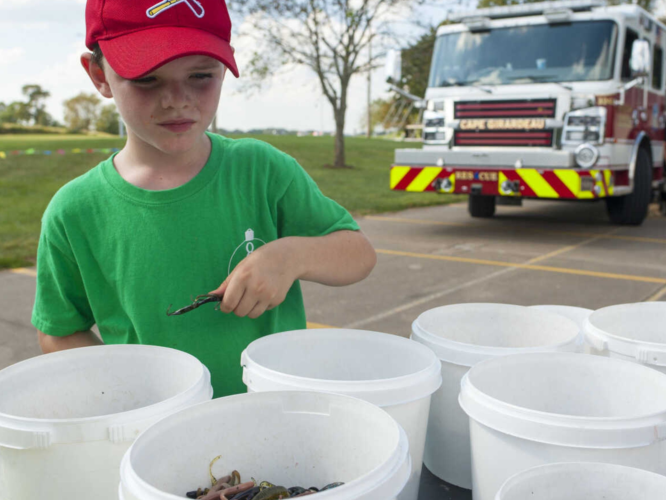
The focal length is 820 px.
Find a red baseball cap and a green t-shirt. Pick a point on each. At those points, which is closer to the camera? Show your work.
Red baseball cap: at (157, 12), depth ≈ 96.0 cm
Green t-shirt: at (177, 252), depth ≈ 108.5 cm
Compare the depths: 96.0 < 108.5
Closer to the camera: red baseball cap
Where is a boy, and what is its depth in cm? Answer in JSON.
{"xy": [181, 190], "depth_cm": 109.3}
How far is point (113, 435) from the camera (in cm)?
78.6
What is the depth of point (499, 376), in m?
0.959
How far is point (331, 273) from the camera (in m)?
1.083
